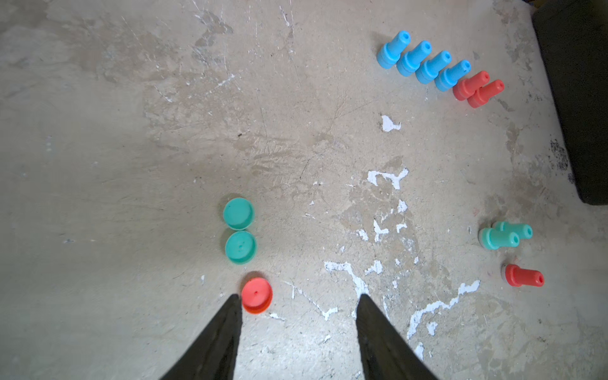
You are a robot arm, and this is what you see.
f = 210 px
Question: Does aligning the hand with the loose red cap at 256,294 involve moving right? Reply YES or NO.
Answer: NO

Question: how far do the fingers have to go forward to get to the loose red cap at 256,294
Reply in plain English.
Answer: Depth-wise, along the approach, the loose red cap at 256,294 lies in front of the fingers by 6.2 cm.

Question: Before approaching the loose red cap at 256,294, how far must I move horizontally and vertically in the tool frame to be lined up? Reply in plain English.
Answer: To line the gripper up with the loose red cap at 256,294 in its own frame, it should move 3.8 cm left and 7.2 cm down.

